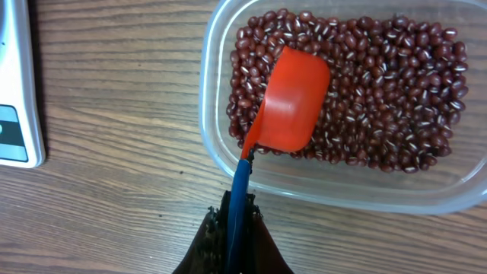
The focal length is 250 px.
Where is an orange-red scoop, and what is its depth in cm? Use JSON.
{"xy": [283, 126], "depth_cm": 13.8}
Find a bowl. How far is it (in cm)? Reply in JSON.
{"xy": [347, 181], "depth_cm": 20.1}
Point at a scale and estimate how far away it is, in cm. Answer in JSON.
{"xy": [23, 154], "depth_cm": 23.2}
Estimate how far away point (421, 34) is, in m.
0.139
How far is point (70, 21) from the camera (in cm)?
21.7
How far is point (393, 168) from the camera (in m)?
0.154
